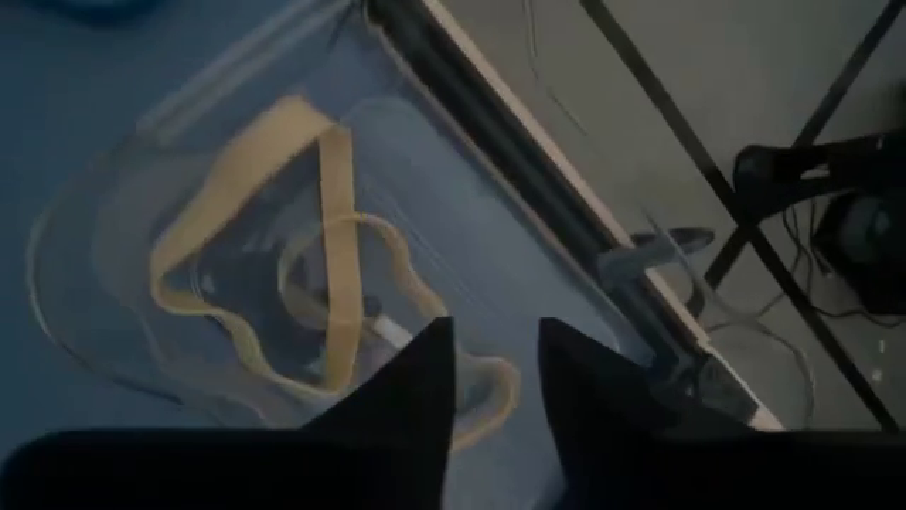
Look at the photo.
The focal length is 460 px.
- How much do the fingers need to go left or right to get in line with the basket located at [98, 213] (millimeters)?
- 162 millimeters to the left to line up with the basket located at [98, 213].
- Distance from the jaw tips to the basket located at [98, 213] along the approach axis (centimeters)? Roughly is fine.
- Around 9 centimeters forward.
